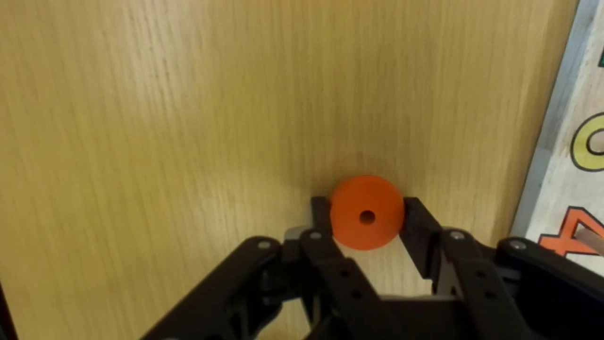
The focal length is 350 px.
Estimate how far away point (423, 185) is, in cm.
17.2
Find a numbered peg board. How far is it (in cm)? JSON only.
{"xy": [560, 207], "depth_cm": 16.3}
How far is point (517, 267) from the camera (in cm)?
11.3
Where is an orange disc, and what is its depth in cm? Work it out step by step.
Location: (368, 206)
Edges: (367, 175), (367, 250)
Apparent span = 250 - 175 = 75 px
Actual span ≈ 3.5 cm
Distance = focal length * actual span / apparent span = 350 * 3.5 / 75 = 16.3 cm
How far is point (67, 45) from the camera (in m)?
0.151
